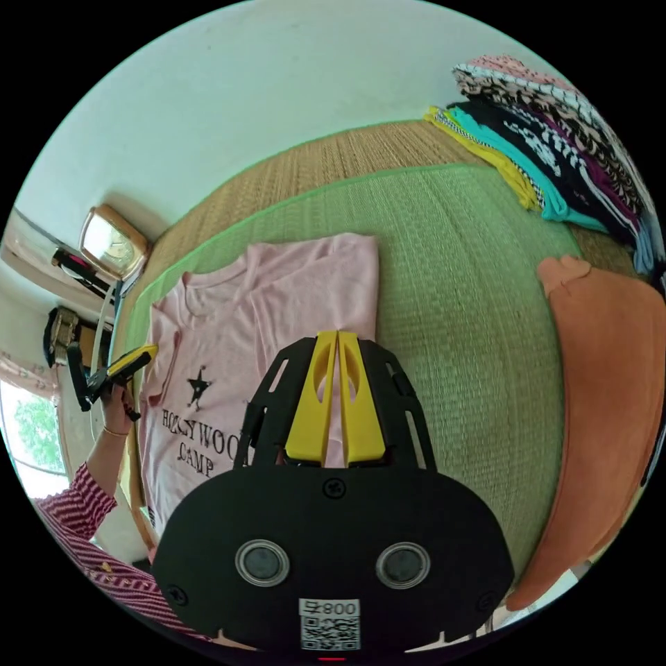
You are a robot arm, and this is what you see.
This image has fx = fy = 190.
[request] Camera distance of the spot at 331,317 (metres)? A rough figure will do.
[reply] 0.25 metres.
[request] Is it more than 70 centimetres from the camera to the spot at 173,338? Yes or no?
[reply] No.
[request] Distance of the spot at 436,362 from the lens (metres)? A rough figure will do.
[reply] 0.20 metres.
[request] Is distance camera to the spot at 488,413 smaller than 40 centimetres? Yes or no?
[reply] Yes.
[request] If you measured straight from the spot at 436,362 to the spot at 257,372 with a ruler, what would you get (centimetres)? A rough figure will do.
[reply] 24 centimetres.
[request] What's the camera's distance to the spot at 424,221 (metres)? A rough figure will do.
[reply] 0.25 metres.
